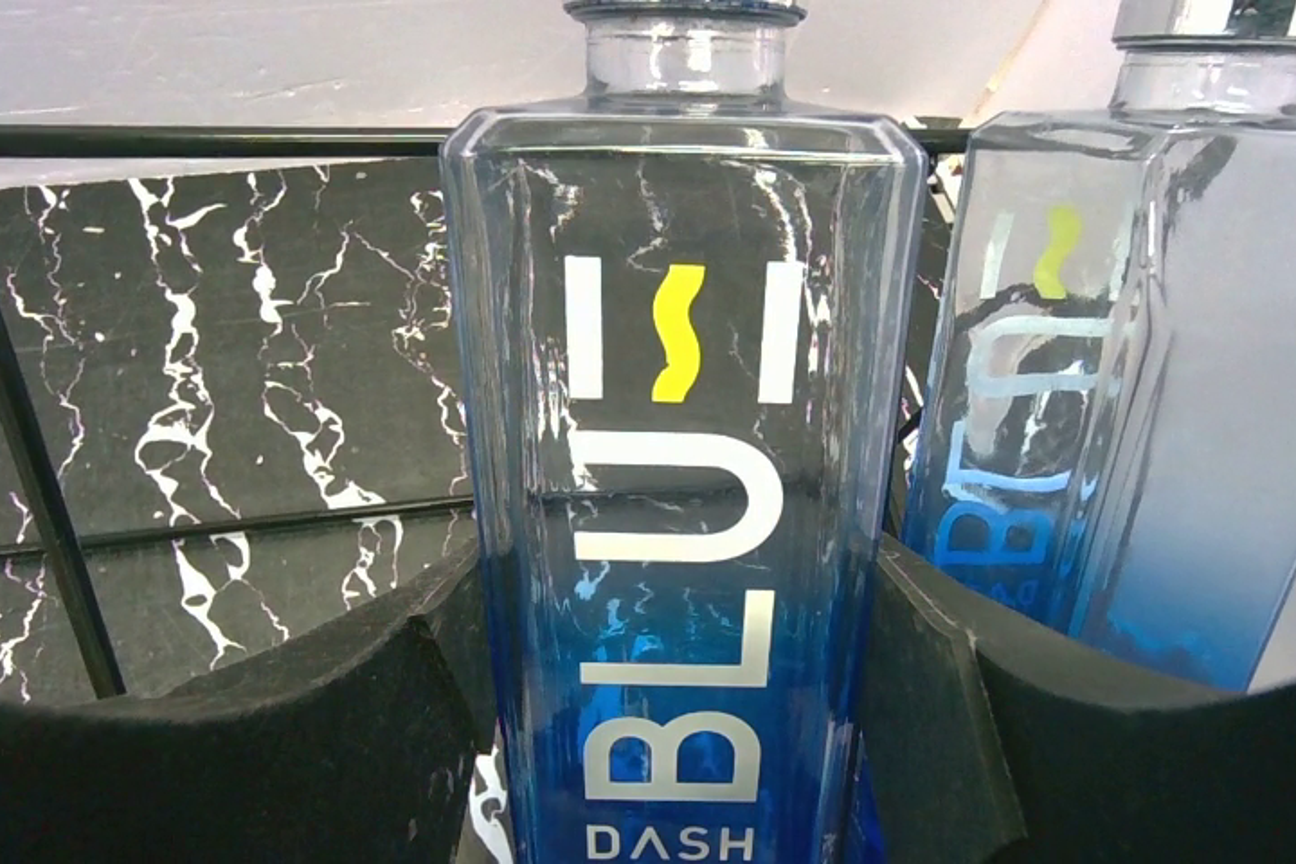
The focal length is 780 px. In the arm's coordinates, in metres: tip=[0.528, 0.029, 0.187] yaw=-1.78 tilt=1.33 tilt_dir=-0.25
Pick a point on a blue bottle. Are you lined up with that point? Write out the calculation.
Blue bottle: at (686, 211)
Spot straight below the gripper: (681, 539)
Offset right in the picture ≈ -0.011 m
Offset up in the picture ≈ 0.015 m
Picture right, in the arm's axes = (cos(yaw), sin(yaw)) = (cos(-1.78), sin(-1.78)) = (-0.208, -0.978)
Picture up, in the arm's axes = (-sin(yaw), cos(yaw)) = (0.978, -0.208)
Move = offset right × picture right + offset up × picture up = -0.011 × (-0.208, -0.978) + 0.015 × (0.978, -0.208) = (0.017, 0.008) m
Target = tip + move = (0.528, 0.029) + (0.017, 0.008) = (0.545, 0.037) m
Length of the move = √(0.017² + 0.008²) = 0.019 m
Lined up (within 0.02 m)? 0.019 < 0.02, so yes
